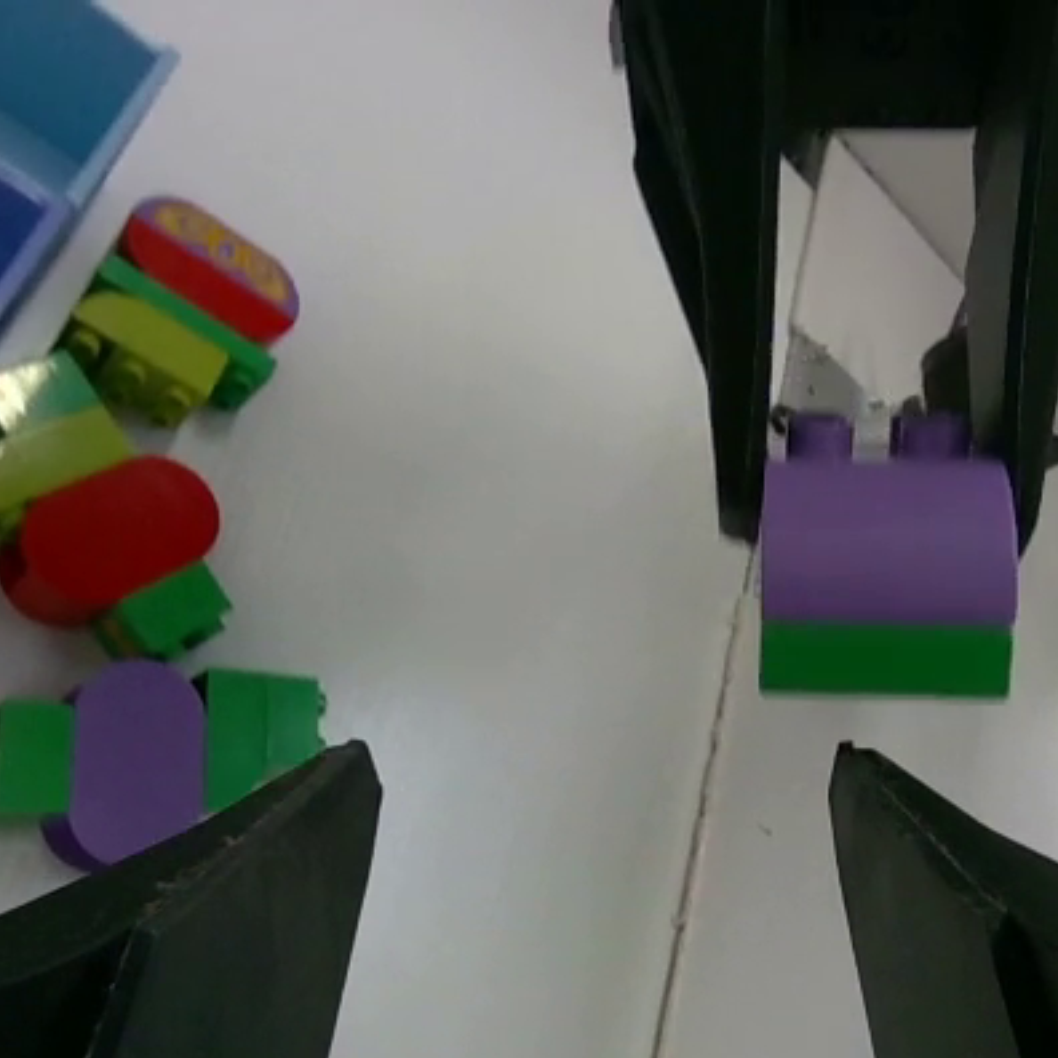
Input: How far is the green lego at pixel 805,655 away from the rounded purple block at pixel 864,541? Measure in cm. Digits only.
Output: 1.6
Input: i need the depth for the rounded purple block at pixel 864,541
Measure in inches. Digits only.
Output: 5.2
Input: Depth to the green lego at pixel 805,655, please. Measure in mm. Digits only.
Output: 133
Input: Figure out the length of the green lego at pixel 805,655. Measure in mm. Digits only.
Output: 31
